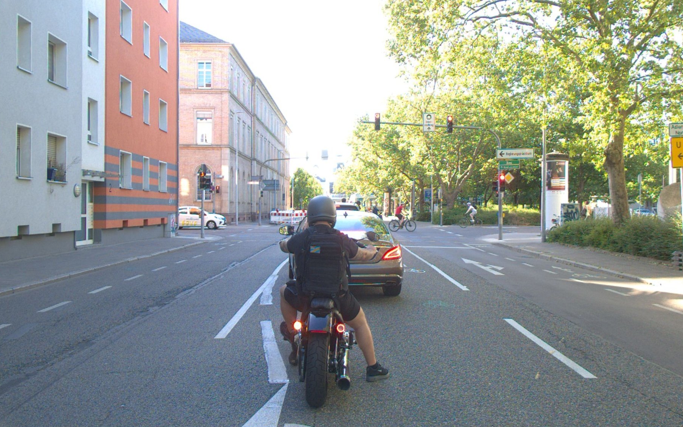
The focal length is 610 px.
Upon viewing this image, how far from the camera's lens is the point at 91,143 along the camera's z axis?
20623 mm

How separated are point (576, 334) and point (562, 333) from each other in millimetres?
168

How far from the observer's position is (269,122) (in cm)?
7303

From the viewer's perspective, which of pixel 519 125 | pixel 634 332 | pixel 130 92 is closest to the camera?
pixel 634 332

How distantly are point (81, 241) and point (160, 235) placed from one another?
26.6 ft

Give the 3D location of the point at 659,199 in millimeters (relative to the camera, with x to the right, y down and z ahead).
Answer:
(9527, -406, 18130)

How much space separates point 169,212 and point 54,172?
12112 mm

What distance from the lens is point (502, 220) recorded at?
5186 centimetres

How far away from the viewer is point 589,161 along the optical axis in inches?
852

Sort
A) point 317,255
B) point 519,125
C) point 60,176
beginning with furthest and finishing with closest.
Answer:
1. point 519,125
2. point 60,176
3. point 317,255

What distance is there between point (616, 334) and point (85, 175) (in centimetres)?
1758

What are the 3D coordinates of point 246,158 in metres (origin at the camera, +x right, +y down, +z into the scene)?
(-8.85, -4.87, 57.30)

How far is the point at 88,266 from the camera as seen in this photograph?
620 inches

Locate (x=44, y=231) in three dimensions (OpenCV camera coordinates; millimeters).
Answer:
(-8366, 469, 17364)

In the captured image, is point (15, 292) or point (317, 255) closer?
point (317, 255)

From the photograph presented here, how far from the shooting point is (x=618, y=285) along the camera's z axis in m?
12.7

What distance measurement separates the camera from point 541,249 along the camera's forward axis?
22290mm

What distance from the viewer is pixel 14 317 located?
29.2 ft

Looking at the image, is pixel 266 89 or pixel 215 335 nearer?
pixel 215 335

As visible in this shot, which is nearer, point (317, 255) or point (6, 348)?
point (317, 255)

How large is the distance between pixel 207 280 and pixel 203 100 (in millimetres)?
37208

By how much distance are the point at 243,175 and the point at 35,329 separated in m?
47.7

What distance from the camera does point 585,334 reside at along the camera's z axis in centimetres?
759
